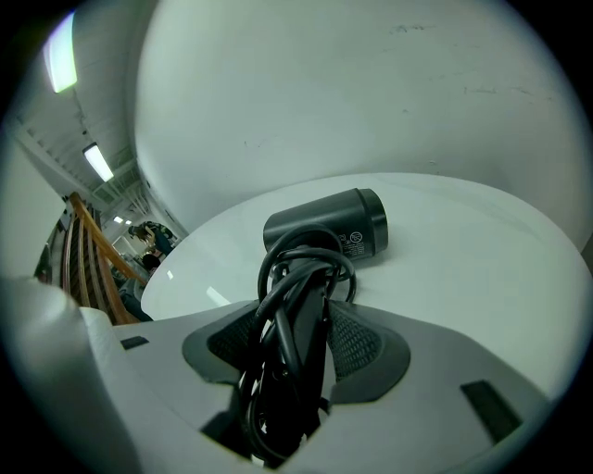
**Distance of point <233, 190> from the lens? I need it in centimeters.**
70.2 centimeters

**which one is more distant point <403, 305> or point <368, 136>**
point <368, 136>

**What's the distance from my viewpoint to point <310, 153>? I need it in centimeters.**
38.8 centimeters

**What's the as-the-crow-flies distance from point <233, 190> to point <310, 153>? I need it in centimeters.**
50.1 centimeters

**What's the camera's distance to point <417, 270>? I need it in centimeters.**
10.8 centimeters

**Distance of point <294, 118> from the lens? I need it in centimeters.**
33.2 centimeters

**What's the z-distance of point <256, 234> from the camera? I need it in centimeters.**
30.3 centimeters

